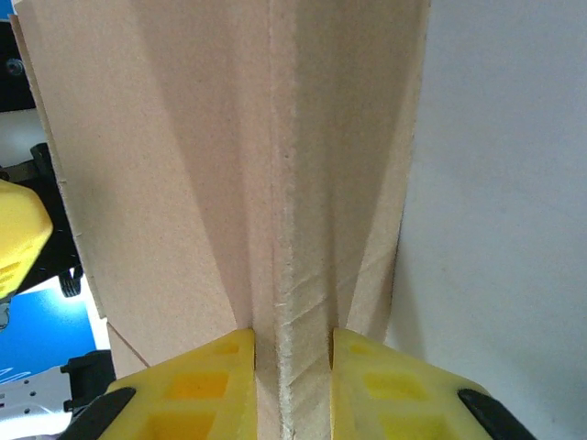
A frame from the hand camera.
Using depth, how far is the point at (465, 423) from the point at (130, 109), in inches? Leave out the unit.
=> 4.5
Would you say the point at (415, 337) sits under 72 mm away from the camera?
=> no
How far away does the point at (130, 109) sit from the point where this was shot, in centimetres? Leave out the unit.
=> 10.9
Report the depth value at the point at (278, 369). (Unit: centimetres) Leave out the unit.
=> 8.3
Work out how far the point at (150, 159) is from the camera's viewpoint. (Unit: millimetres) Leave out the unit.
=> 109
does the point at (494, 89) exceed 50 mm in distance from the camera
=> yes
